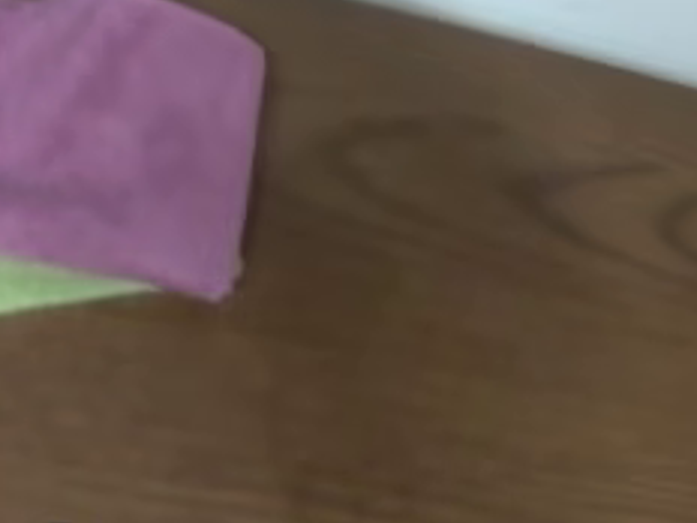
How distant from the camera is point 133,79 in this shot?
0.436 m

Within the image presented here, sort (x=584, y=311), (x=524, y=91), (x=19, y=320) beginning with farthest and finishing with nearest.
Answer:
(x=524, y=91)
(x=584, y=311)
(x=19, y=320)

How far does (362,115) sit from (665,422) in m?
0.236

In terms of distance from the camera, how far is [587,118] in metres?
0.579

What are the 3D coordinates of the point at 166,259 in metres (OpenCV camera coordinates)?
(-0.074, -0.001, 0.439)

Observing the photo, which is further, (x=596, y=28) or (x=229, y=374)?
(x=596, y=28)

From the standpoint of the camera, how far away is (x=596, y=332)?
0.525 m

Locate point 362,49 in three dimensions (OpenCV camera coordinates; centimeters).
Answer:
(1.0, -12.0, 56.0)

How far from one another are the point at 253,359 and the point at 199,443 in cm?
4.6

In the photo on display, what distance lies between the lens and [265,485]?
45.8 centimetres

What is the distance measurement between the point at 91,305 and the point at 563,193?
10.15 inches

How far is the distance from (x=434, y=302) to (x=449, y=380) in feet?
0.138

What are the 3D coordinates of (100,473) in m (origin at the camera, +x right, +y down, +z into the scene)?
(-0.102, 0.090, 0.446)

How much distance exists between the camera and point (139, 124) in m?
0.437

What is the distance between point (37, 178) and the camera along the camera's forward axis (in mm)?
425

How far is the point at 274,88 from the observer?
53.7 centimetres

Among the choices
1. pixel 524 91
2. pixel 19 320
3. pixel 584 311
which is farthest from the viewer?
pixel 524 91

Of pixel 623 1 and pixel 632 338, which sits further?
pixel 623 1

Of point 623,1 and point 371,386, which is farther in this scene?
point 623,1

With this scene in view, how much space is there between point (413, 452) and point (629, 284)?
163 millimetres

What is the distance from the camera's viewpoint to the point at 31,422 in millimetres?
449

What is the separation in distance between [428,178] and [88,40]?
0.626 feet

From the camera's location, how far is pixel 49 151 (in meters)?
0.426
